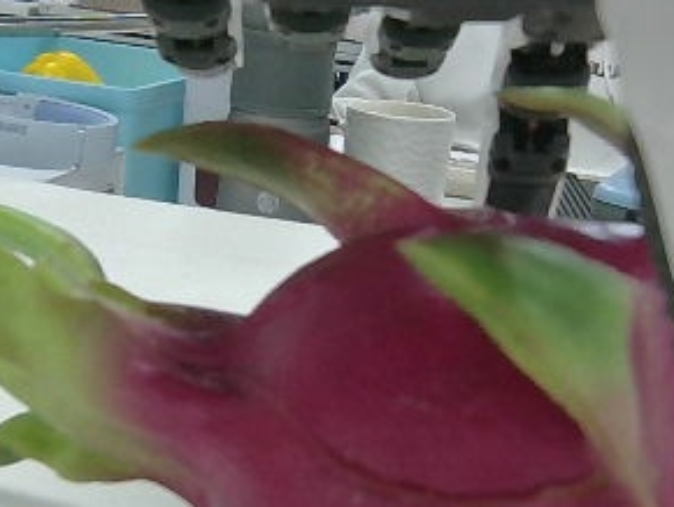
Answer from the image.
How far away does pixel (177, 47) sit from the point where this was shot?
[a] 16.0 centimeters
[b] 8.0 centimeters
[a]
Let me check the distance from pixel (584, 108) to pixel (31, 445).
[a] 13.0 centimeters
[b] 6.1 centimeters
[a]
Does the camera see pixel (31, 445) at a greater distance than pixel (145, 252)?
[a] Yes
[b] No
[b]
Tell me the distance between pixel (145, 252) and pixel (589, 231).
[a] 16.1 centimeters
[b] 33.6 centimeters
[b]
How much distance separates the camera from pixel (589, 231)?
[a] 118.3 centimeters
[b] 58.4 centimeters
[c] 28.9 centimeters
[d] 14.3 centimeters
[d]
Is pixel (584, 108) at less than 9 centimeters from the camera?
[a] No
[b] Yes
[a]
Let me know whether pixel (163, 182) is farther from the camera than 200 centimeters.
[a] Yes
[b] No
[b]
Check whether the distance from the camera to pixel (431, 312) is below 28 centimeters.
[a] No
[b] Yes
[b]
